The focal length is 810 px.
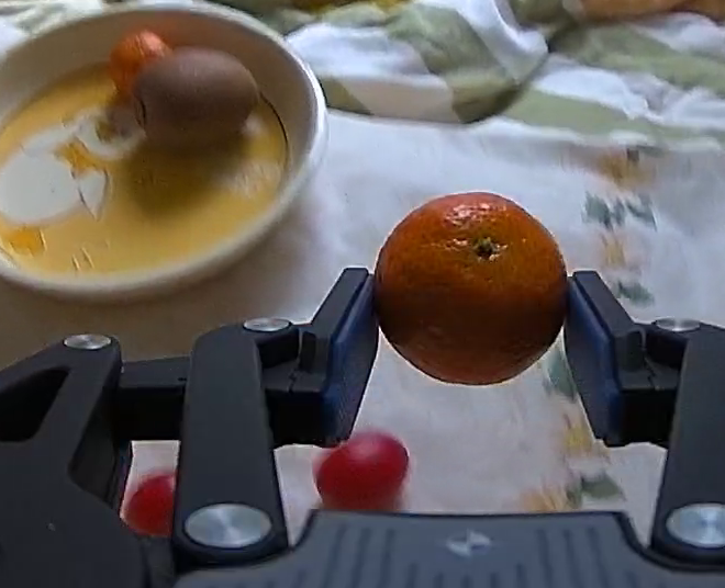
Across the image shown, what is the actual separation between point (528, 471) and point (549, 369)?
48 millimetres

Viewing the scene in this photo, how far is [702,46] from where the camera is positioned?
0.759 metres

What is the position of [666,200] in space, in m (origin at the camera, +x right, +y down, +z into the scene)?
(0.149, -0.043, 0.384)

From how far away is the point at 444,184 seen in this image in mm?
393

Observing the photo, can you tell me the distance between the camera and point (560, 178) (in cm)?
40.0

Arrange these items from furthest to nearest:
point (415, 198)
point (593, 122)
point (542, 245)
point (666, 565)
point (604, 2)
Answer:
point (604, 2)
point (593, 122)
point (415, 198)
point (542, 245)
point (666, 565)

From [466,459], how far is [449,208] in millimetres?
191

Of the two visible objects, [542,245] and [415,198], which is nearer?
[542,245]

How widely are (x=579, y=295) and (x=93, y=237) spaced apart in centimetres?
28.4

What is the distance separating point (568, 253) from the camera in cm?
36.2

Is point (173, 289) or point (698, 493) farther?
point (173, 289)

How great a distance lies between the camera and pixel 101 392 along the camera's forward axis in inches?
3.42

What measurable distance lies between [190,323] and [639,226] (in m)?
0.211

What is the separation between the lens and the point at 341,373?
0.111 metres

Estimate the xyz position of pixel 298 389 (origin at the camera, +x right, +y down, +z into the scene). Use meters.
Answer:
(-0.008, 0.012, 0.101)

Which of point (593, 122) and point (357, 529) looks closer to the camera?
point (357, 529)

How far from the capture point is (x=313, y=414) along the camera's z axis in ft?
0.332

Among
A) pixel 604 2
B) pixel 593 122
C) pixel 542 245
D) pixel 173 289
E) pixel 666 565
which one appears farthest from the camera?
pixel 604 2

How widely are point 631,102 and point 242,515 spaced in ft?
2.369

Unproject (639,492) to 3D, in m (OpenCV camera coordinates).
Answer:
(0.101, 0.079, 0.293)

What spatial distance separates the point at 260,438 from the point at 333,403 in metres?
0.025

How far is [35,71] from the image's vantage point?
40.9cm

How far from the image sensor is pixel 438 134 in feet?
1.405
